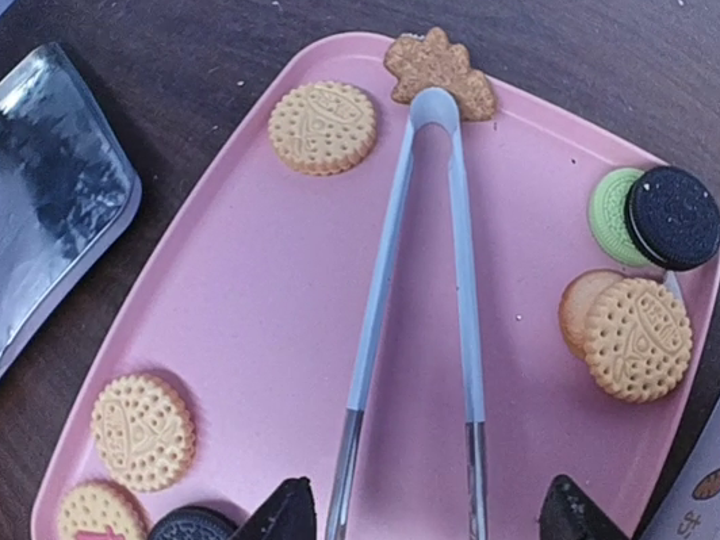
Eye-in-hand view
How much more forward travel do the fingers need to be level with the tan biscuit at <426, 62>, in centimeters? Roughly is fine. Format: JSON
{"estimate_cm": 15}
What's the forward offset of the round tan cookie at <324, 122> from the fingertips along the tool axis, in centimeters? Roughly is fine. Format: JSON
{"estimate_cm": 13}
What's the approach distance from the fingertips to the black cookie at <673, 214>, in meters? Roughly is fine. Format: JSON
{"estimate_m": 0.10}
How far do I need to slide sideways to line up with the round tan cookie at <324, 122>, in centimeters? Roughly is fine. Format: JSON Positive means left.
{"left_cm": 4}
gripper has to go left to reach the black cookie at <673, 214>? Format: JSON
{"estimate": false}
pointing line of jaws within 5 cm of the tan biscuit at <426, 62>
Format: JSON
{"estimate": false}
